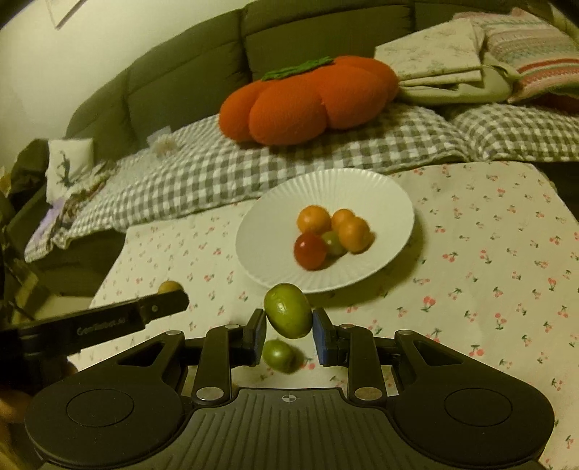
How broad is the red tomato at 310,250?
about 3.5 cm
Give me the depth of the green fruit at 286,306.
about 13.6 cm
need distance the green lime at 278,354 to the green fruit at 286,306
about 10.9 cm
